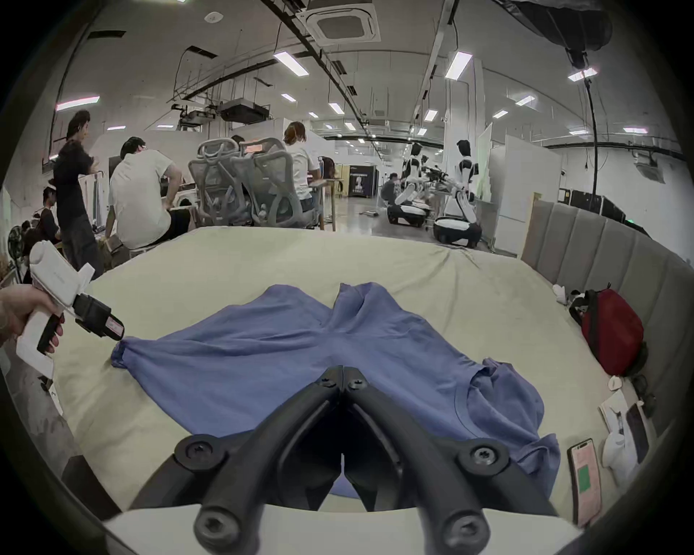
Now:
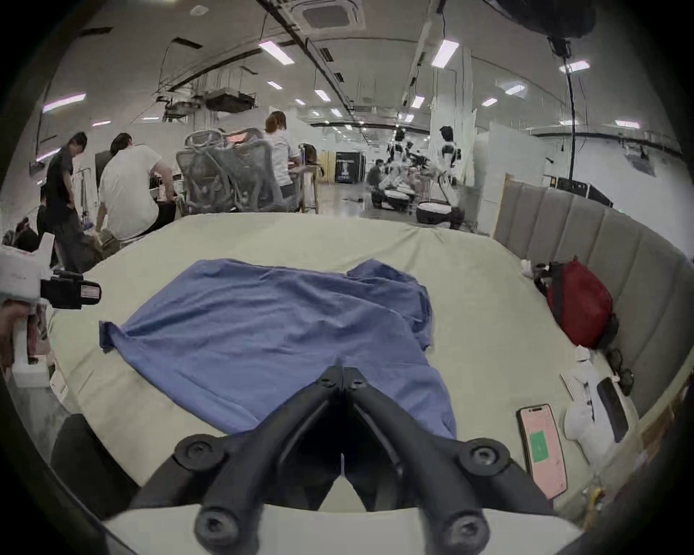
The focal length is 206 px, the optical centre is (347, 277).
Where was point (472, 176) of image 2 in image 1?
[489, 191]
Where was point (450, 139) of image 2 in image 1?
[467, 153]
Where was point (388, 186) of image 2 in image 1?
[404, 201]
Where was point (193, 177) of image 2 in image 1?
[205, 187]
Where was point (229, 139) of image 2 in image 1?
[247, 149]
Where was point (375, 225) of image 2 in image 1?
[406, 247]
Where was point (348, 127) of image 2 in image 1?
[361, 140]
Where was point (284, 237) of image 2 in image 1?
[312, 259]
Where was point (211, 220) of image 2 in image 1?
[227, 234]
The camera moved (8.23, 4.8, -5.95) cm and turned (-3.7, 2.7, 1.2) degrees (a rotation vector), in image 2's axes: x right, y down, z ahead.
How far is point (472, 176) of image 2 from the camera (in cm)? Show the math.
Same point in image 1: (489, 191)
Lens distortion: too large to triangulate
Depth ≈ 275.1 cm
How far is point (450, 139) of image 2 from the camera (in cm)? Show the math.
Same point in image 1: (467, 153)
Lens distortion: too large to triangulate
Depth ≈ 224.3 cm
